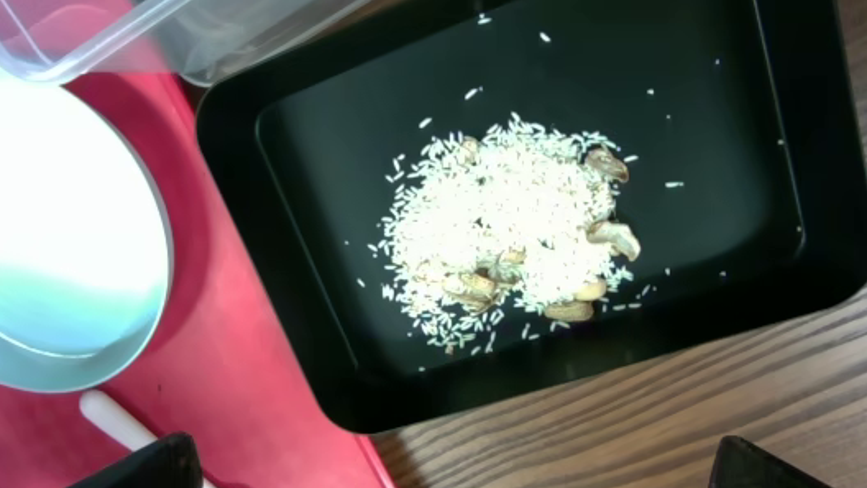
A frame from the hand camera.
My fingers vs the black tray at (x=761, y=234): how far apart, left to right? Answer in a sentence.
=> The TCP must translate sideways to align with the black tray, by 15.2 centimetres right.
How far forward is the black tray, measured from the fingertips along where the gripper points? Answer in a sentence.
=> The gripper's remaining advance to be level with the black tray is 17.7 centimetres.
